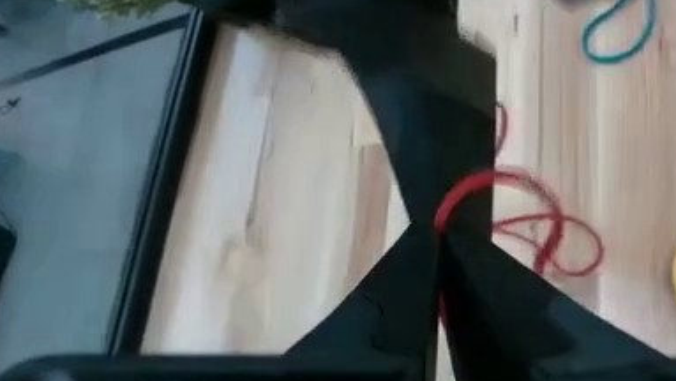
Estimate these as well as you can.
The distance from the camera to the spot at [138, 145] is 87.8 inches.
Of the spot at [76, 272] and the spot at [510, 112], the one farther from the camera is the spot at [76, 272].
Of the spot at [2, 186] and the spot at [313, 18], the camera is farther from the spot at [2, 186].
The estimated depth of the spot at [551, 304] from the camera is 2.8 inches.
